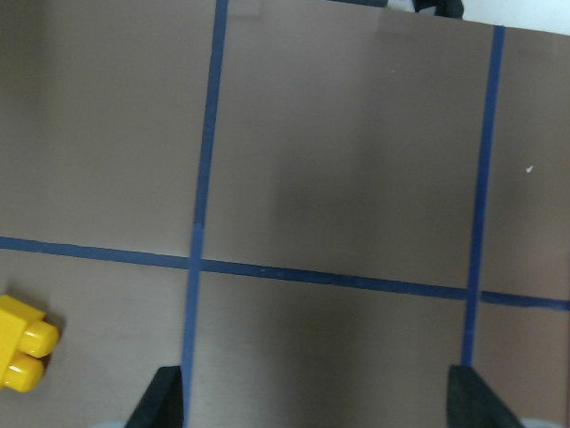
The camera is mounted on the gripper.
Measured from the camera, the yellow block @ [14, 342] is 0.34 metres away.
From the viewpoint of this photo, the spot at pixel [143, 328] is 0.37 metres away.
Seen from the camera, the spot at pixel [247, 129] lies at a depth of 0.38 metres.
